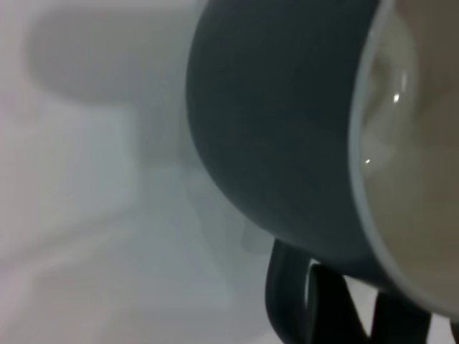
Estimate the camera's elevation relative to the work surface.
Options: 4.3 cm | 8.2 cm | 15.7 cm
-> 15.7 cm
